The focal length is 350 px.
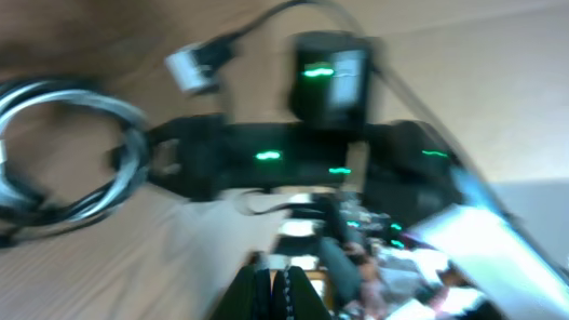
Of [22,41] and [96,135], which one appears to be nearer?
[22,41]

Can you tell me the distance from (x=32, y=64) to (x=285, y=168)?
231 mm

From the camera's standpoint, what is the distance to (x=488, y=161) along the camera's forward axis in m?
0.88

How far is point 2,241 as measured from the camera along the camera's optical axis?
0.844 ft

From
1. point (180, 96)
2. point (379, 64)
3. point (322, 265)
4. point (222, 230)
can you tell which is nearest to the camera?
point (379, 64)

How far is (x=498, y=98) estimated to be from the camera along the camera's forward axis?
80.6 centimetres

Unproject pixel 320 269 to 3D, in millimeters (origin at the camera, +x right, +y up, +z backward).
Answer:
(205, -642, -2056)

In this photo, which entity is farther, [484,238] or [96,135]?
[96,135]

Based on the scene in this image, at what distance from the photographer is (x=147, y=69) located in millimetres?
425

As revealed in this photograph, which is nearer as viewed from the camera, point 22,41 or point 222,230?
point 22,41

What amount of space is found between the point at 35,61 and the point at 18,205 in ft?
0.40

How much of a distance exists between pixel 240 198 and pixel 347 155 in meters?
0.41

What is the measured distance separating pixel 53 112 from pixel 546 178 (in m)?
1.01

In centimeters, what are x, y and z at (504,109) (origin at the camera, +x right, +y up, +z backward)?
(50.2, 11.5, -81.4)

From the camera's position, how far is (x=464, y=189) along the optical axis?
0.28 metres

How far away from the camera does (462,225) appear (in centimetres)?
27.5

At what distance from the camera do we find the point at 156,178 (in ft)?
0.94

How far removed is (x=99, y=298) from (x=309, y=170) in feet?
0.82

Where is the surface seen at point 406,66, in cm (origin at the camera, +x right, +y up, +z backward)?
(28.1, 21.7, -82.2)

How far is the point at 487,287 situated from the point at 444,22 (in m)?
0.63

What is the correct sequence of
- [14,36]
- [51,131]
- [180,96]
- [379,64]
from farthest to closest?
[180,96] > [51,131] > [14,36] > [379,64]

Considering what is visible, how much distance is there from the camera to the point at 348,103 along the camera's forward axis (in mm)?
254

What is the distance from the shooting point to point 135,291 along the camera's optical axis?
388 millimetres
